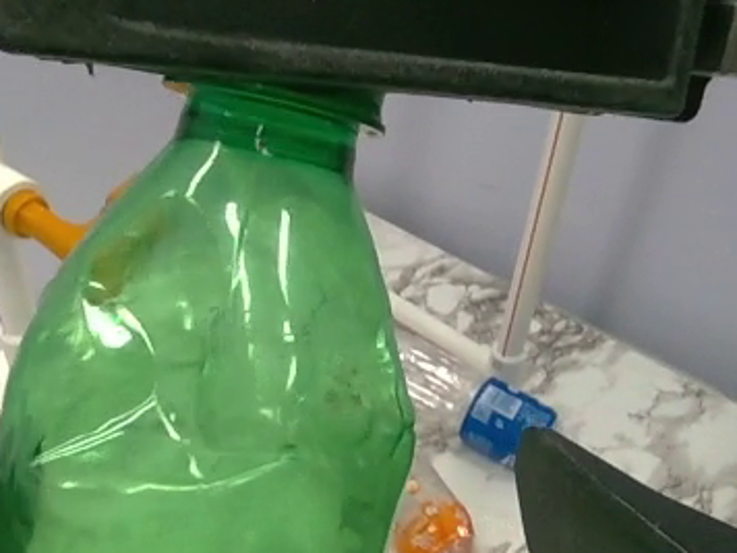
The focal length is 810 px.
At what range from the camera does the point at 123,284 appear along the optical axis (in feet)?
0.354

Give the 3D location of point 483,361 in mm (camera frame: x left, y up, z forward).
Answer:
(-110, -84, 796)

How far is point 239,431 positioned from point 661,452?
0.727 m

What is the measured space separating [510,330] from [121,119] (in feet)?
1.442

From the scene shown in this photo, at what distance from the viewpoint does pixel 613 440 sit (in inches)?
30.13

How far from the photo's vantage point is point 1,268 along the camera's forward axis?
506mm

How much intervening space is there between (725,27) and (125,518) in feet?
0.324

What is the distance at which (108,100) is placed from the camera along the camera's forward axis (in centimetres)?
80.1

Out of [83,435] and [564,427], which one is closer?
[83,435]

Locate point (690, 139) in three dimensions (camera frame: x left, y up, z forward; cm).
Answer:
(-30.1, 12.7, 79.4)

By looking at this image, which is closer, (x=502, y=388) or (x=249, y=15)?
(x=249, y=15)

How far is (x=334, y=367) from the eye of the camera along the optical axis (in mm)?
109

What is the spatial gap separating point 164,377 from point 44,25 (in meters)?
0.045

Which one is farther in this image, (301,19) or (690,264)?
(690,264)

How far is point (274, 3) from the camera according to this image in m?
0.098

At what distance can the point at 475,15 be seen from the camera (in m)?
0.103

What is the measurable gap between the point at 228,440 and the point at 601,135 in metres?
0.801

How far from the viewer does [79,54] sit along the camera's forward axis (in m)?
0.094

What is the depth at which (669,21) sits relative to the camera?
10.1 cm

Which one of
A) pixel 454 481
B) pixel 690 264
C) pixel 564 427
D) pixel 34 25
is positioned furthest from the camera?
pixel 690 264

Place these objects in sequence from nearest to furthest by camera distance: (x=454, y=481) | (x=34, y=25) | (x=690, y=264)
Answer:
(x=34, y=25) → (x=454, y=481) → (x=690, y=264)

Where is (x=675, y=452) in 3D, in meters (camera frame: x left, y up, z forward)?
(-0.283, -0.164, 0.759)
